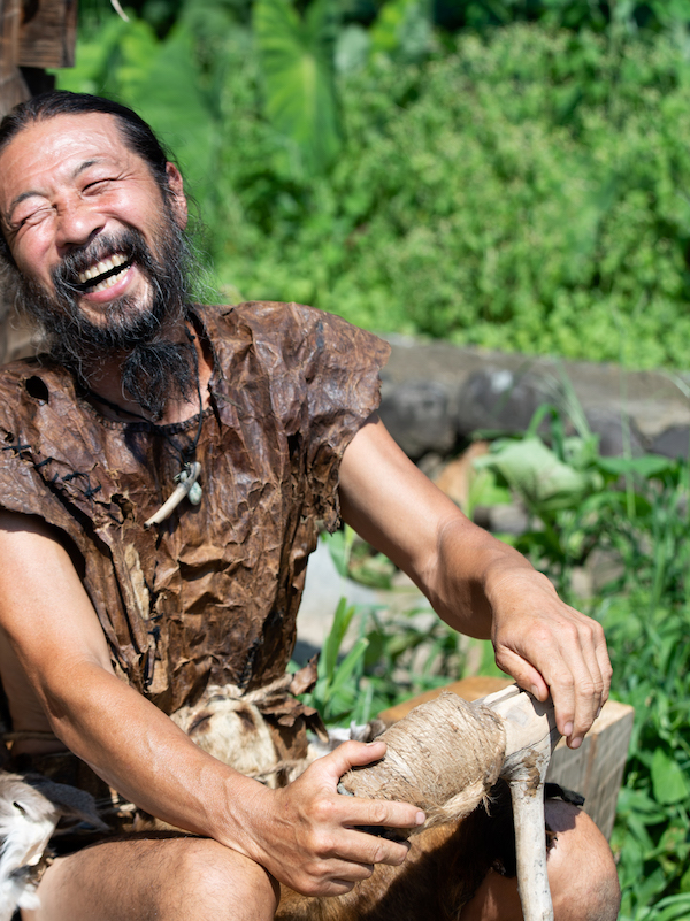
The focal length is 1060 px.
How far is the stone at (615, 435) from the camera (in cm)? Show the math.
Opposite edges: (585, 410), (646, 451)
Real span ≈ 28.2 cm
Apparent span = √((646 − 585)² + (451 − 410)²) = 73 px
Distance = focal length × real span ÷ apparent span = 1060 × 28.2 ÷ 73 = 409.5 cm
